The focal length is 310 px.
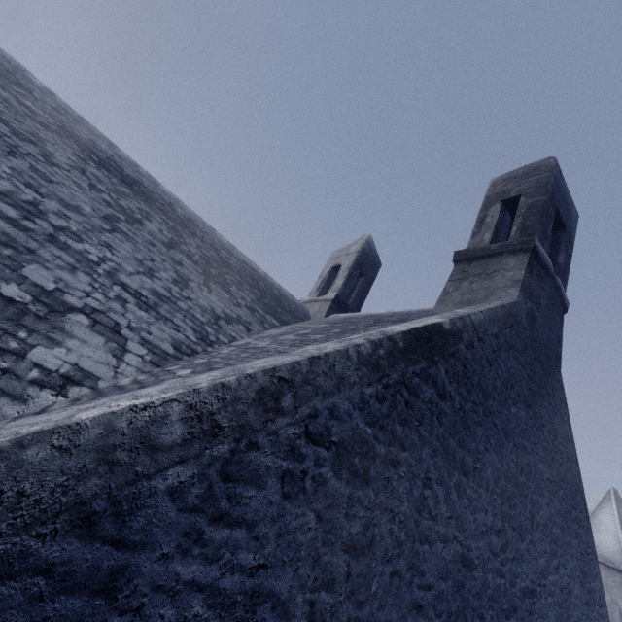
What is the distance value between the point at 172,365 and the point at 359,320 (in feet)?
11.8

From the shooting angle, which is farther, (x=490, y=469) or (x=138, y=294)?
(x=138, y=294)

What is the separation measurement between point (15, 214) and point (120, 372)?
2.38 m

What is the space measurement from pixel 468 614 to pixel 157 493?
12.4 ft

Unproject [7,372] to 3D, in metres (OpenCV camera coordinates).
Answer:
(-2.57, 0.52, 2.63)

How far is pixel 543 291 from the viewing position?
4996mm

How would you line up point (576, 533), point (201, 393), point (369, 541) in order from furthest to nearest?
point (576, 533)
point (369, 541)
point (201, 393)

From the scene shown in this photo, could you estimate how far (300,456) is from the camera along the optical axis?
6.31ft

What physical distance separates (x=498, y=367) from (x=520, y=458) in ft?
4.67

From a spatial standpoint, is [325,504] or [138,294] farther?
[138,294]

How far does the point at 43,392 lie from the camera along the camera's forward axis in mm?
2742

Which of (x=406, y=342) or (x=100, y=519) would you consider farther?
(x=406, y=342)

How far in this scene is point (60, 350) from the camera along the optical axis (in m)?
3.10

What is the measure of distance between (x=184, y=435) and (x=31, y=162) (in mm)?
5476

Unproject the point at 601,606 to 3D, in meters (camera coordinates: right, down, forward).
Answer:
(4.94, 5.04, 5.30)

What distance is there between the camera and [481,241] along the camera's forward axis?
236 inches

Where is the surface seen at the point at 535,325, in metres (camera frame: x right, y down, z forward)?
(3.41, 0.21, 4.71)

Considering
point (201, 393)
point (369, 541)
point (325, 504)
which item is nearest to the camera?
point (201, 393)

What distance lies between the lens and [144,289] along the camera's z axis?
4.66m

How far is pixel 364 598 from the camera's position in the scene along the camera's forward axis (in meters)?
2.26

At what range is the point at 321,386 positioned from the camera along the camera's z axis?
6.75 ft

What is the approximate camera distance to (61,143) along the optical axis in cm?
571

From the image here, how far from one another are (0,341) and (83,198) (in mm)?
3165
